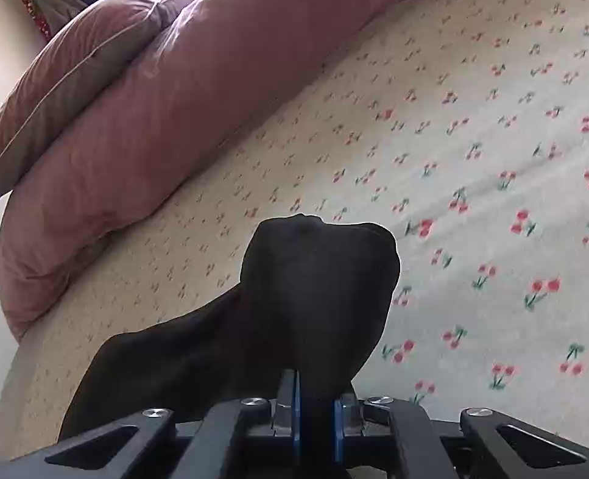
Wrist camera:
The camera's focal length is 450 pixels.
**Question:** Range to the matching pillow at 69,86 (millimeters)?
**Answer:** 627

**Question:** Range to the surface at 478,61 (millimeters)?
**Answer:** 325

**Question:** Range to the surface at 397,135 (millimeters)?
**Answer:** 337

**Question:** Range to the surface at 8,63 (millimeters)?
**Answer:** 1793

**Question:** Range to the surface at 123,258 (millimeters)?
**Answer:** 645

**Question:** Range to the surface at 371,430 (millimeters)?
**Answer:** 85

